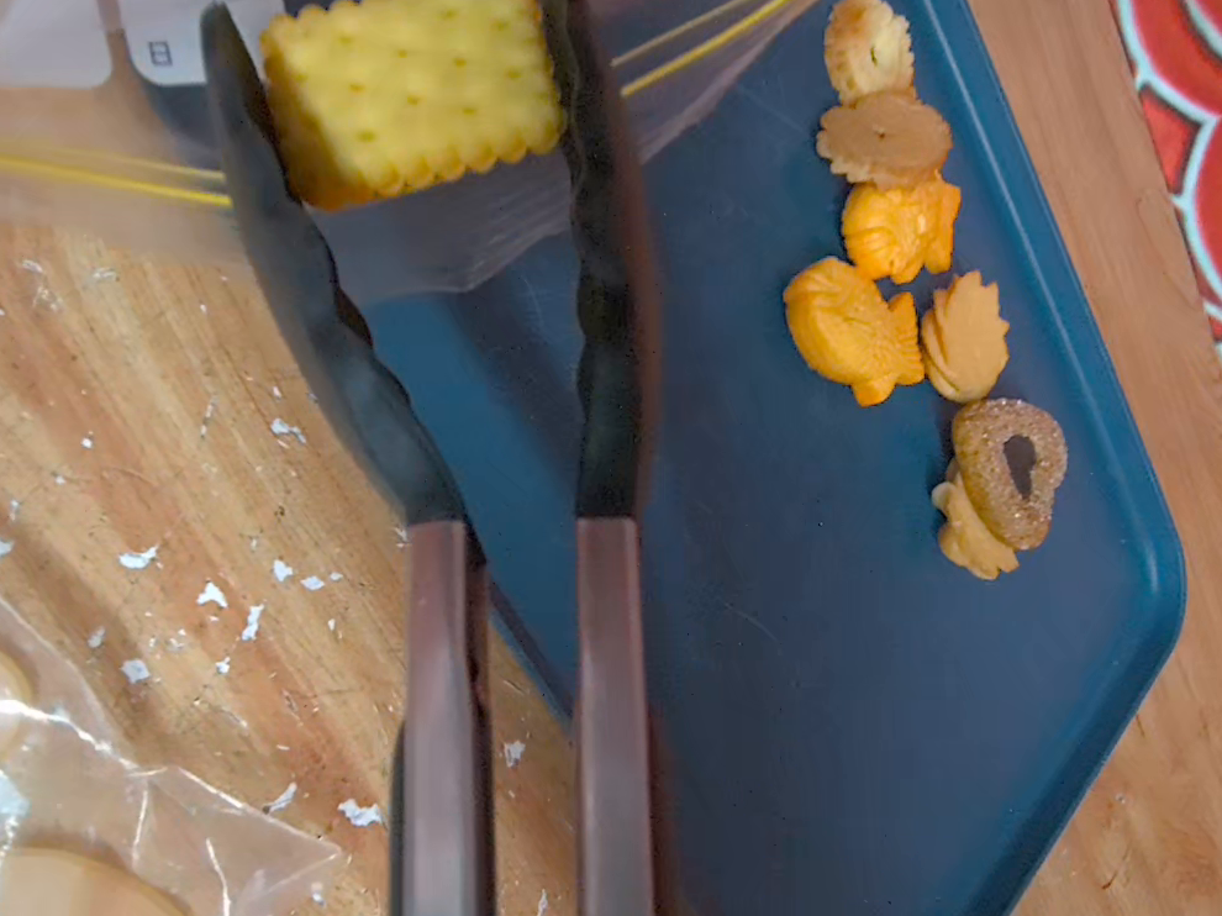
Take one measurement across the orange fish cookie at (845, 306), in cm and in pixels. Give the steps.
Actual size ~ 4.8 cm
Edges: (820, 260), (892, 391)
Apparent size = sqrt((892 - 820)**2 + (391 - 260)**2) = 149 px
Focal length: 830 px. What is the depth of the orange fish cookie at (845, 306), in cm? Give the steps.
Depth = focal length * actual size / apparent size = 830 * 4.8 / 149 = 26.7 cm
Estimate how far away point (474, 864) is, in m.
0.08
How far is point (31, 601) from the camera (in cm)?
18.2
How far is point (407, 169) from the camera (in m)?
0.13
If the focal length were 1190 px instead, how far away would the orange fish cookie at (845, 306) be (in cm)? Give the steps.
Depth = focal length * actual size / apparent size = 1190 * 4.8 / 149 = 38.3 cm
